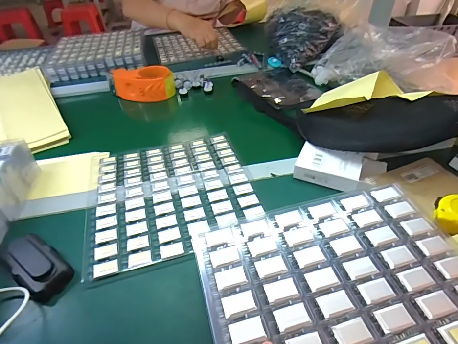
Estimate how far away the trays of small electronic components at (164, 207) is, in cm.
50.1
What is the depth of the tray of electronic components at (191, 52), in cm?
101.9
